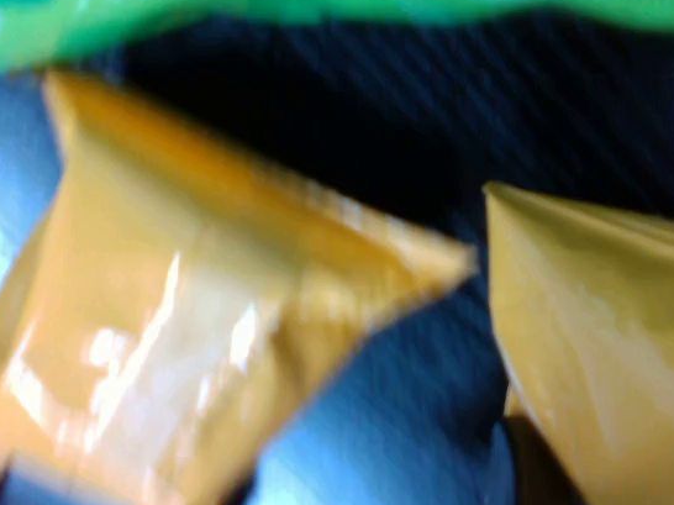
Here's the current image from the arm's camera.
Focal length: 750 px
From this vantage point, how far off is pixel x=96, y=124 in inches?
5.0
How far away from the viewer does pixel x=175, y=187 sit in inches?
4.9
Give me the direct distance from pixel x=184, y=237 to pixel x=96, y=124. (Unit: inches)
1.0
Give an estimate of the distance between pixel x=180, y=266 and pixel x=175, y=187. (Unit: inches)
0.5
